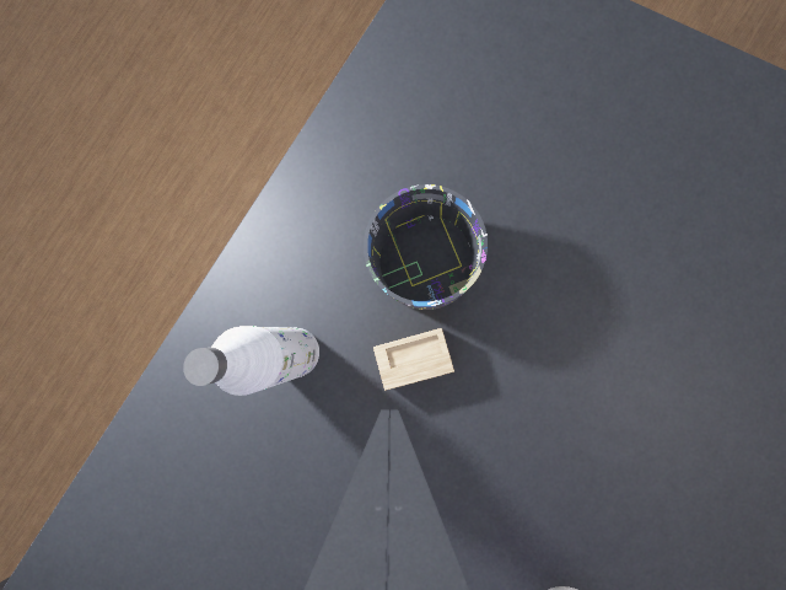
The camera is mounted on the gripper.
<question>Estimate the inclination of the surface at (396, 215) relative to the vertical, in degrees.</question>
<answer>Approx. 1°</answer>
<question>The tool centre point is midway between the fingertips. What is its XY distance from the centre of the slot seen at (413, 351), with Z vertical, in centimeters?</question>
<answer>Approx. 0.8 cm</answer>
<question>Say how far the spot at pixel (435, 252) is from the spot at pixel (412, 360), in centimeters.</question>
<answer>Approx. 14.7 cm</answer>
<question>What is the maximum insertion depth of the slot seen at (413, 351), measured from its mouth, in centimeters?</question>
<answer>Approx. 0.6 cm</answer>
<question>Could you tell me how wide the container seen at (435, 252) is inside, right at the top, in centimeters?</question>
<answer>Approx. 12.6 cm</answer>
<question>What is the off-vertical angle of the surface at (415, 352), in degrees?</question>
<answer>Approx. 90°</answer>
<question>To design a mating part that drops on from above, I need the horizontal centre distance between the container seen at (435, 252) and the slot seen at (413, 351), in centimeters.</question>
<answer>Approx. 12.0 cm</answer>
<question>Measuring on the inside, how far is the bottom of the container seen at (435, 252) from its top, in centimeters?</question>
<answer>Approx. 9.2 cm</answer>
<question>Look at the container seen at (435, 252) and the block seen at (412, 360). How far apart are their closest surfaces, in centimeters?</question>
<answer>Approx. 2.5 cm</answer>
